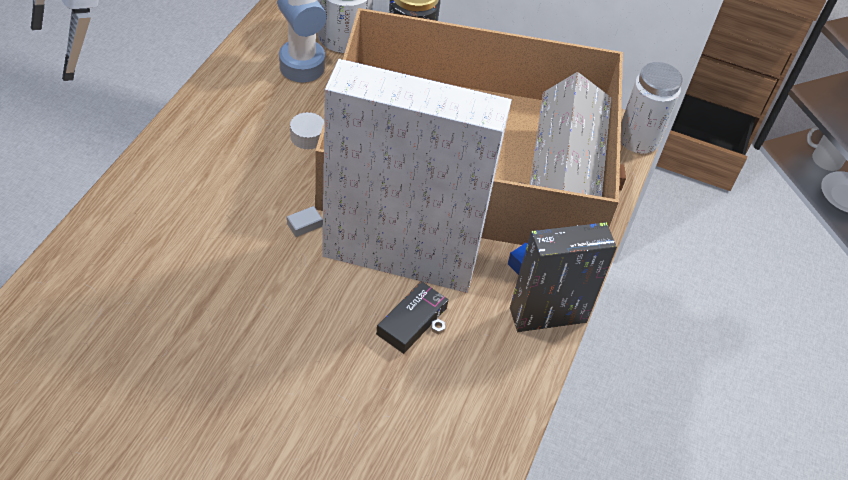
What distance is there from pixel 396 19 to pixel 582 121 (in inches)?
12.70

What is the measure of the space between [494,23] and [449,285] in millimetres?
864

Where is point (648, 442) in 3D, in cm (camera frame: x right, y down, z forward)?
(47.4, 42.8, 208.3)

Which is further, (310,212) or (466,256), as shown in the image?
(310,212)

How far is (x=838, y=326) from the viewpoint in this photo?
231.8 centimetres

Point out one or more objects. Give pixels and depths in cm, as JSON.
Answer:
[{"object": "jar", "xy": [650, 107], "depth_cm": 142.6}]

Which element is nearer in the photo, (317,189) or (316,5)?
(317,189)

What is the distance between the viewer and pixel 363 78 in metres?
1.106

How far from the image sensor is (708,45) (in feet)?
7.958

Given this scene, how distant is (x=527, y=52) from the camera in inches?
58.52

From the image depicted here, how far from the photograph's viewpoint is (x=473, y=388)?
48.25 inches

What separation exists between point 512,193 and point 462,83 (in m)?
0.323

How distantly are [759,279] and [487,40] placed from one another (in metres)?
1.219

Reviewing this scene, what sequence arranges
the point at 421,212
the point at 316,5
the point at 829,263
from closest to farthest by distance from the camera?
the point at 421,212, the point at 316,5, the point at 829,263

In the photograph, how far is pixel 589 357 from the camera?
2201 mm

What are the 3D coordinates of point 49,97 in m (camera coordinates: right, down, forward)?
(-0.967, -0.368, 2.544)

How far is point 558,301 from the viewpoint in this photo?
1243mm

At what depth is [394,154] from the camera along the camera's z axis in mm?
1143
